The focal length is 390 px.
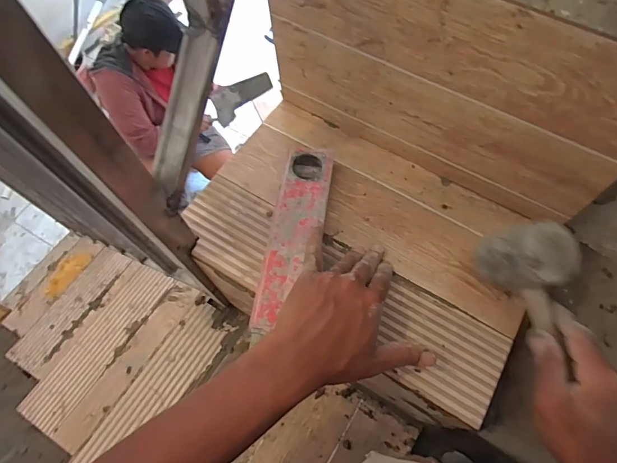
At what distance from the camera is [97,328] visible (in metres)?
0.937

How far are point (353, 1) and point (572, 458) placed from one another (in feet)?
1.437

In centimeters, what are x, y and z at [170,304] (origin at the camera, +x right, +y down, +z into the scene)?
(-32.1, 17.2, 94.6)

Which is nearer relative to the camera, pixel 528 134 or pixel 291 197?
pixel 528 134

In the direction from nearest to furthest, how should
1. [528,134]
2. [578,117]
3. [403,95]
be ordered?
[578,117] → [528,134] → [403,95]

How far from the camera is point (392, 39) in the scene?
37.3cm

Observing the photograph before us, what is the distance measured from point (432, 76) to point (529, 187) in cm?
16.8

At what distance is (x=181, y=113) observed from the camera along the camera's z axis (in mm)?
366

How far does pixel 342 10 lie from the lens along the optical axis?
0.378 metres

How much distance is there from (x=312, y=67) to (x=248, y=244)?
0.736 ft

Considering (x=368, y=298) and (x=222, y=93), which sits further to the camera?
(x=222, y=93)

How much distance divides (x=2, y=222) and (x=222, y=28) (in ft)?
7.427

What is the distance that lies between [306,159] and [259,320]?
0.697 feet

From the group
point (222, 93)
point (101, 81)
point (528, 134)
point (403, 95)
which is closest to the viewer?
point (528, 134)

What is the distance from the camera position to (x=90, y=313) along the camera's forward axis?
116.8 centimetres

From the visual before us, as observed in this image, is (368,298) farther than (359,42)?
No

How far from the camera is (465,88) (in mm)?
368

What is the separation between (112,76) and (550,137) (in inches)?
58.12

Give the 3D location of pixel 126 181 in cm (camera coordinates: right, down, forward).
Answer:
(-14.5, -4.0, 32.6)

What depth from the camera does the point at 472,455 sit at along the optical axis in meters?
0.584

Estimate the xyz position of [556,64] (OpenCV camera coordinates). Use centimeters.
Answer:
(20.0, -13.4, 30.0)

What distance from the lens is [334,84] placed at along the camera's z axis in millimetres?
471

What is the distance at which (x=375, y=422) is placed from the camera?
1.944 feet
